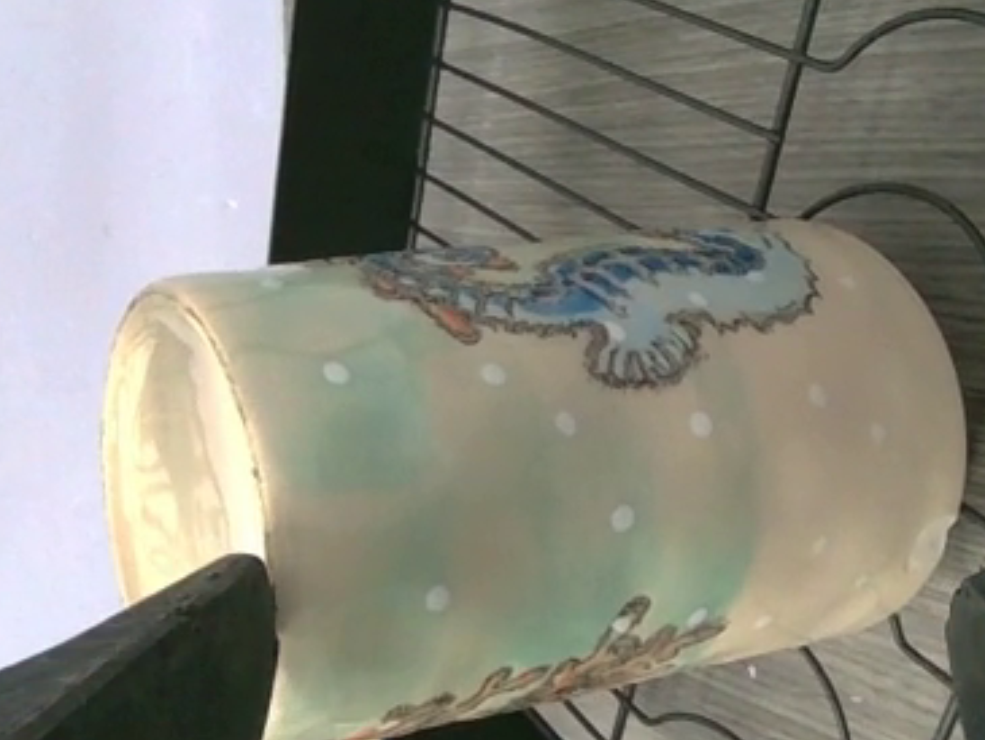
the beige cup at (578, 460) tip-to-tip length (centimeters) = 15.0
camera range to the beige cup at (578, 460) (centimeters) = 16.8
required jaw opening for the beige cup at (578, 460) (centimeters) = 7.2
